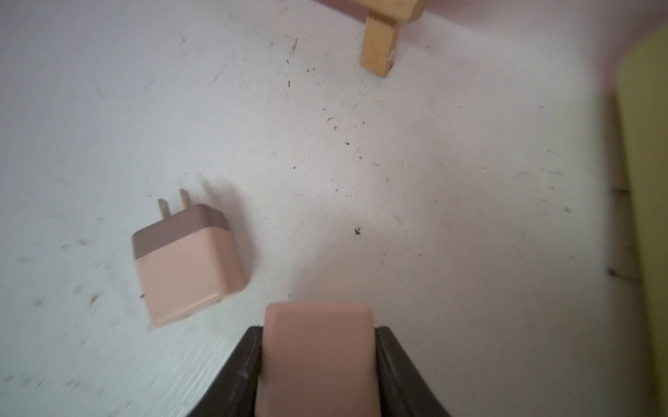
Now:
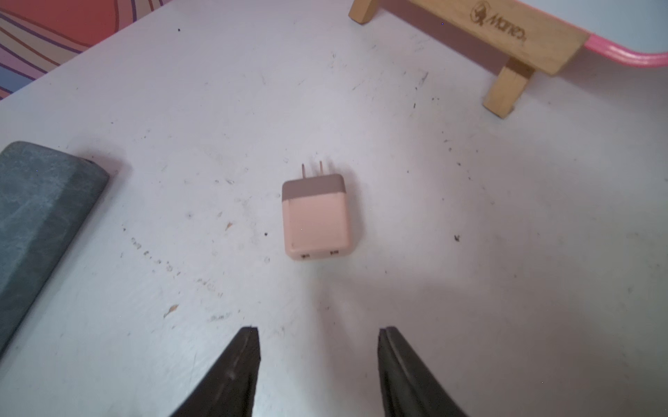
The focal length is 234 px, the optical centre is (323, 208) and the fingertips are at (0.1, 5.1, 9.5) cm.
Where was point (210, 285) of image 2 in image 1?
[85, 384]
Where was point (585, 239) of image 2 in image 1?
[477, 193]
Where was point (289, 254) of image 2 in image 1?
[159, 324]
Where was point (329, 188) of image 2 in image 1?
[191, 226]
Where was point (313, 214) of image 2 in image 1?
[178, 265]
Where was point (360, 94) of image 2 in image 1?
[224, 84]
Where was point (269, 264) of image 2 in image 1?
[155, 332]
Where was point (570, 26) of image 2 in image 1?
out of view
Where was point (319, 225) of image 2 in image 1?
[186, 278]
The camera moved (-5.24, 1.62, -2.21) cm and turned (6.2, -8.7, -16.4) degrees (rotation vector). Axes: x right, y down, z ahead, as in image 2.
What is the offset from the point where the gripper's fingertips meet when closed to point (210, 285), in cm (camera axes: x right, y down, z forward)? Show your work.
In image 1: (85, 384)
Lens distortion: small
Without the rotation = (85, 384) rotated by (-6.2, 8.7, 16.4) degrees = (97, 330)
Shift in x = 97 - 210 = -113 px
Pixels from centre = 97 - 323 = -226 px
Depth = (focal length * move right - pixels from centre * move ahead) / shift = (234 * (-5.24) - (-226) * (-2.21)) / (-113) = (-1226.16 - 499.46) / (-113) = -1725.62 / (-113) = 15.3 cm
Right of the camera ~ -7.4 cm
Down from the camera ~ 4.7 cm
From the fingertips = (right, down, depth) - fingertips = (-7.4, 4.7, 15.3) - (0.1, 5.1, 9.5) = (-7.5, -0.4, 5.8) cm
Would the fingertips close on that exact spot? no
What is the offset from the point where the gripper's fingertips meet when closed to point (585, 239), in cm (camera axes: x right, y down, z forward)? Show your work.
In image 1: (477, 193)
Lens distortion: small
Without the rotation = (477, 193) rotated by (-6.2, 8.7, 16.4) degrees = (529, 273)
Shift in x = 529 - 585 = -56 px
Pixels from centre = 529 - 323 = 206 px
Depth = (focal length * move right - pixels from centre * move ahead) / shift = (234 * (-5.24) - 206 * (-2.21)) / (-56) = (-1226.16 - (-455.26)) / (-56) = -770.9 / (-56) = 13.8 cm
Right of the camera = (x - centre x) * depth / focal length = (585 - 323) * 13.8 / 234 = 15.5 cm
Down from the camera = (y - centre y) * depth / focal length = (239 - 208) * 13.8 / 234 = 1.8 cm
From the fingertips = (right, down, depth) - fingertips = (15.5, 1.8, 13.8) - (0.1, 5.1, 9.5) = (15.4, -3.3, 4.3) cm
Would the fingertips close on that exact spot? no
